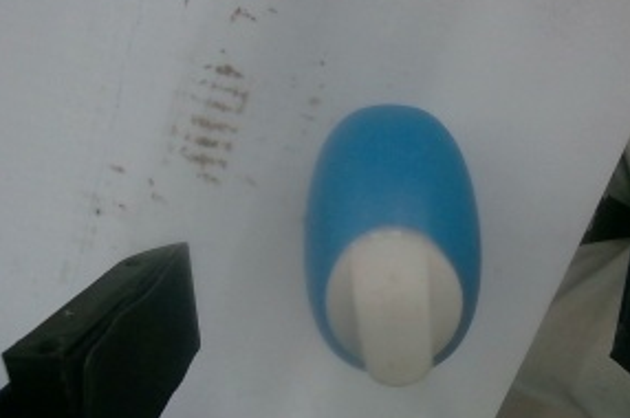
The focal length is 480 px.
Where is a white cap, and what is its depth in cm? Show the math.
Pixel: (393, 284)
Edges: (344, 252), (440, 348)
Size in pixels = sqrt((440 - 344)^2 + (348 - 252)^2) = 136 px
Physical size ≈ 3.3 cm
Depth = focal length * physical size / size in pixels = 480 * 3.3 / 136 = 11.6 cm
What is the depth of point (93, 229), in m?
0.310
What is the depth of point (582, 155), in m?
0.286
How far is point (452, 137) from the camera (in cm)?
29.4
